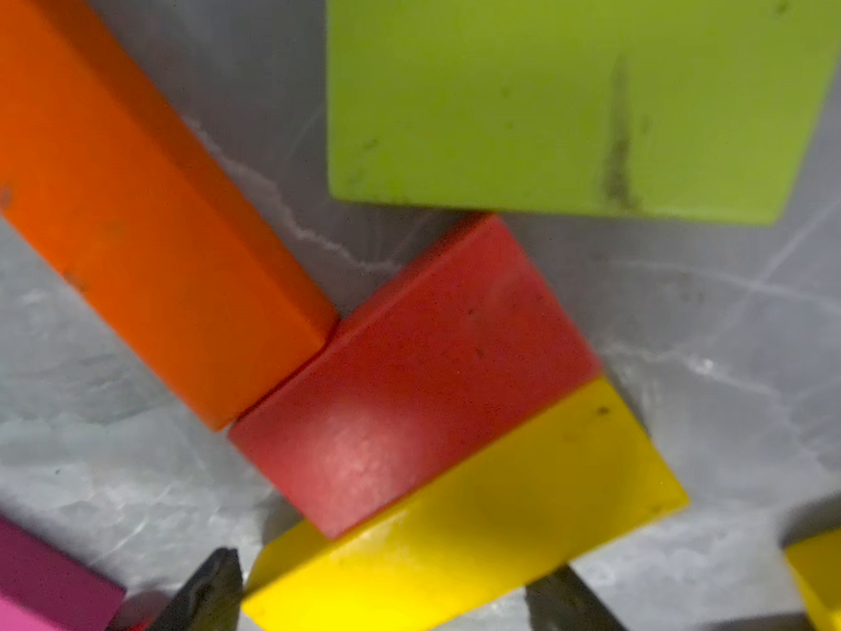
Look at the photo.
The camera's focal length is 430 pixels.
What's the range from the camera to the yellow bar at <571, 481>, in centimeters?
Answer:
7.4
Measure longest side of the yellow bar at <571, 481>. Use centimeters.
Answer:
8.4
